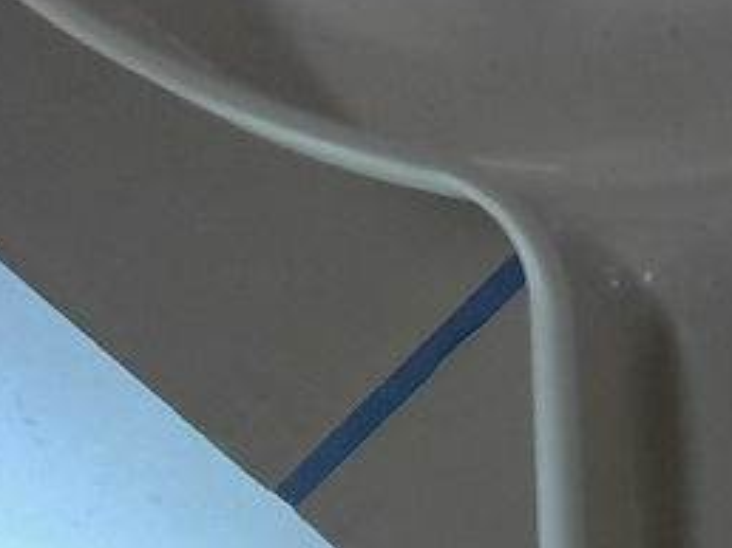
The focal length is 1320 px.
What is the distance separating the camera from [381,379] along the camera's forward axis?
464mm

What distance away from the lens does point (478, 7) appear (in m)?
0.229

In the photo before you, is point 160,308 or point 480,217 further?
point 160,308

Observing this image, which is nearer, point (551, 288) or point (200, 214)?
point (551, 288)

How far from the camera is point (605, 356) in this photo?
149mm

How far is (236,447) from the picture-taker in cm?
48.8

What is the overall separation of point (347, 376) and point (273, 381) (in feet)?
0.089

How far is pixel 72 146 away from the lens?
46.2 cm

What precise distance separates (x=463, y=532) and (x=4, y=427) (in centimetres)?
99.9

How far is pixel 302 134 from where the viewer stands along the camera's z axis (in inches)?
7.13

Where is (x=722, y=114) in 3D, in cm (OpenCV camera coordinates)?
(6.0, -2.7, 21.9)

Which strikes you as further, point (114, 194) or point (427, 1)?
point (114, 194)

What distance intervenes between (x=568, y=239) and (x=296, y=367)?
32.2 cm

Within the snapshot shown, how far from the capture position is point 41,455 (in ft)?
4.560

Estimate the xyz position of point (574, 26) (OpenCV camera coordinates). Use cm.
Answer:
(3.6, -4.2, 22.7)

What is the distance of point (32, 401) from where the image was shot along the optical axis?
4.502ft

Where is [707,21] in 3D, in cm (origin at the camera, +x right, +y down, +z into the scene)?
(5.9, -4.4, 22.5)

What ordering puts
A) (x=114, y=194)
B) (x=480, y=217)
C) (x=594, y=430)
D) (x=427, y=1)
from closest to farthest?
(x=594, y=430)
(x=427, y=1)
(x=480, y=217)
(x=114, y=194)

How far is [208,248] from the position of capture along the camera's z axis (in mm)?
463

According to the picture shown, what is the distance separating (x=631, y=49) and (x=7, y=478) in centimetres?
127.8

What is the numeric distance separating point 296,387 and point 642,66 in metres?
0.270

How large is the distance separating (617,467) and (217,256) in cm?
33.0

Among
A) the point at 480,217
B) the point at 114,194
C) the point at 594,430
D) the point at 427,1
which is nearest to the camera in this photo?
the point at 594,430
